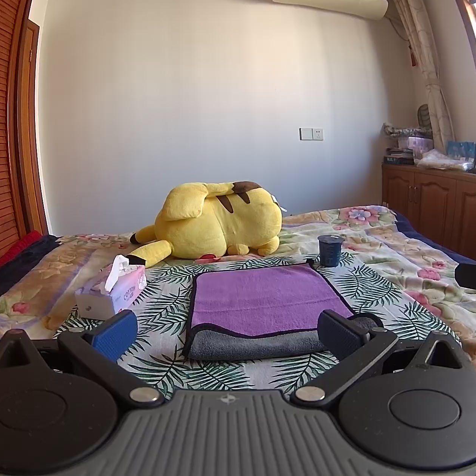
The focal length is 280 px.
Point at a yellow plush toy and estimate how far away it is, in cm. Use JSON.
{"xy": [231, 218], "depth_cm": 82.0}
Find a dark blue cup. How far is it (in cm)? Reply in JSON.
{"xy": [330, 243], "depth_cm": 64.2}
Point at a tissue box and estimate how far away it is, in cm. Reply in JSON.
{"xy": [95, 305], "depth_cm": 46.0}
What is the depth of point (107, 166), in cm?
170.5
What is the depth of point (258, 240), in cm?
83.6
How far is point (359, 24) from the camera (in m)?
1.46
